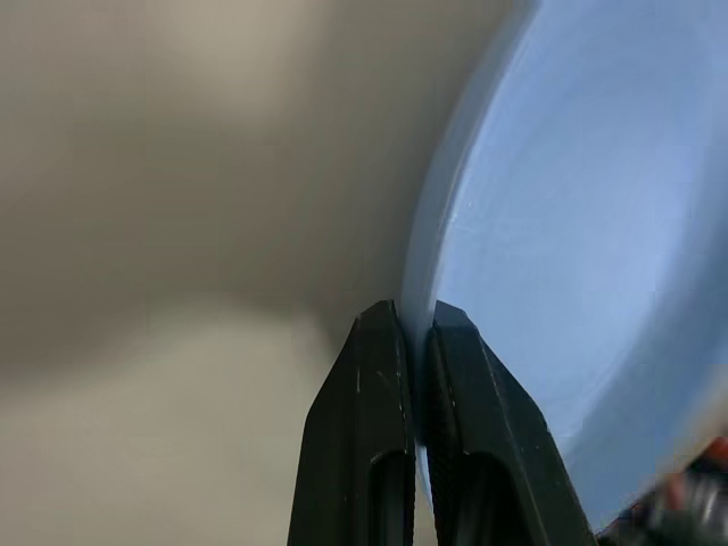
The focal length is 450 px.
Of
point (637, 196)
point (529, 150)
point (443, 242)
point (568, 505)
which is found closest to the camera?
point (568, 505)

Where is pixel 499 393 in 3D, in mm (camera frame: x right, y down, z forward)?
(21, 18, 68)

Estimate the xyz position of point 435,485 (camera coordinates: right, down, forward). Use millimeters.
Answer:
(11, 33, 70)

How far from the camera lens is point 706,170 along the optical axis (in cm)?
16.1

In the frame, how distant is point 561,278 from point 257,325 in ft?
0.309

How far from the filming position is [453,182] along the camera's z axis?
0.245 ft

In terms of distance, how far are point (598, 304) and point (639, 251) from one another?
0.027 meters

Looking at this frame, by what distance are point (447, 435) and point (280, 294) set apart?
4.7 cm

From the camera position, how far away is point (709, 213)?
0.562ft

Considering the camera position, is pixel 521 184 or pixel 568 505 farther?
pixel 521 184

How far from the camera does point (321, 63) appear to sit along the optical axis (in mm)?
86

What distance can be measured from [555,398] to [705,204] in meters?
0.097

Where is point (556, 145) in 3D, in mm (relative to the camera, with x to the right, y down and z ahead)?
(50, -35, 115)

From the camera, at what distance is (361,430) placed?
63 mm

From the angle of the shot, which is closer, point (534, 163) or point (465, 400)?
point (465, 400)

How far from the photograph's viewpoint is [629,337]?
0.180 meters

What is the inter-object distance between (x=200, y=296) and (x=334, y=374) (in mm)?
34

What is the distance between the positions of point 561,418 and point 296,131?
0.450 feet

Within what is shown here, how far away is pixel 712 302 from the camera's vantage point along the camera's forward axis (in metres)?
0.179

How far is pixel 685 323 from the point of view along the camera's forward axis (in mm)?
183

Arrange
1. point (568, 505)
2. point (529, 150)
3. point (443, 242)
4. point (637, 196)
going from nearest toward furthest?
point (568, 505), point (443, 242), point (529, 150), point (637, 196)

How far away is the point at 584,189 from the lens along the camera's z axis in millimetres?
128
